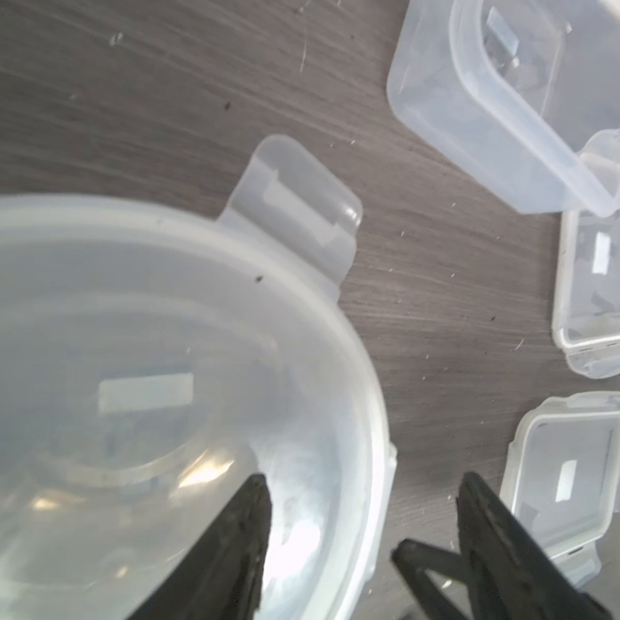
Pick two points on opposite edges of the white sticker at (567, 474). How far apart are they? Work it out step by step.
Real span ~ 4.1 cm
Opposite edges: (562, 501), (570, 460)
Apparent span = sqrt((570 - 562)**2 + (501 - 460)**2) = 42 px
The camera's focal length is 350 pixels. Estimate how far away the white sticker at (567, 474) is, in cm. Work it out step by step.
Distance from the camera = focal length * real span / apparent span = 350 * 4.1 / 42 = 34.2 cm
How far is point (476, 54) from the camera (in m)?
0.148
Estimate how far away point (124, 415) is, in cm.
15.1
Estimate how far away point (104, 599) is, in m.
0.152
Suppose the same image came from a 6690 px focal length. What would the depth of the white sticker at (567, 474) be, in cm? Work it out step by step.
Distance from the camera = focal length * real span / apparent span = 6690 * 4.1 / 42 = 653.1 cm
